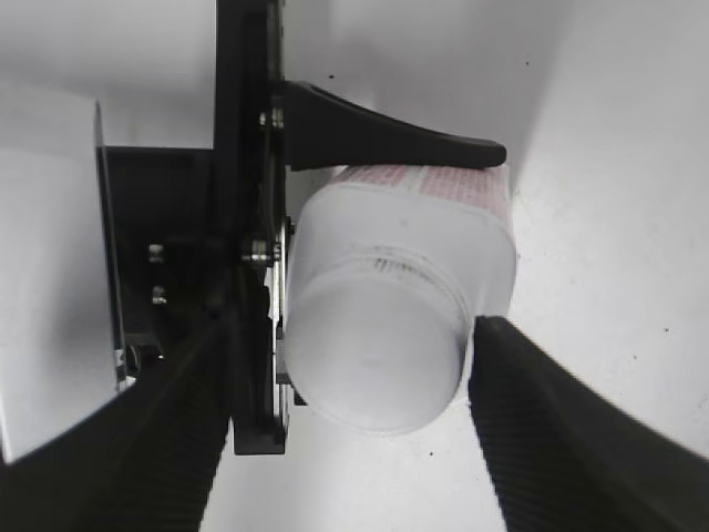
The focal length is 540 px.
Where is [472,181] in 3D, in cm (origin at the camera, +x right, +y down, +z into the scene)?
(3.3, -1.8, 15.5)

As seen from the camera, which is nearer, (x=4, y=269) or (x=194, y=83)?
(x=4, y=269)

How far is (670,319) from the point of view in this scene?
0.22m

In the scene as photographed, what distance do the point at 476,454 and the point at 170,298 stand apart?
183 millimetres

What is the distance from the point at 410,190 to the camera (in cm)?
13.6

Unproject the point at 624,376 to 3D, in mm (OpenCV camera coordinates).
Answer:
(114, 56, 234)

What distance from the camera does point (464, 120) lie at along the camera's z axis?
0.22m

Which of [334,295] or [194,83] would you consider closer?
[334,295]

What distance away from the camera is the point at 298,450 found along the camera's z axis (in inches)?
11.52

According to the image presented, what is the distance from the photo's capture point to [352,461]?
28.6 cm

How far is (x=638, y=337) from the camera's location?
22.7cm

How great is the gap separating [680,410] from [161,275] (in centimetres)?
21.7

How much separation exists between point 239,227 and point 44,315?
0.212 ft

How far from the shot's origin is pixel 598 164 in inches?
8.26

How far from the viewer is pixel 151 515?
7.7cm

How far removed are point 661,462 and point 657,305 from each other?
17.4 cm

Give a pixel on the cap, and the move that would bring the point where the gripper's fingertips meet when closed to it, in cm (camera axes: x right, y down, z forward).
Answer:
(371, 355), offset (0.4, -0.3, -0.9)
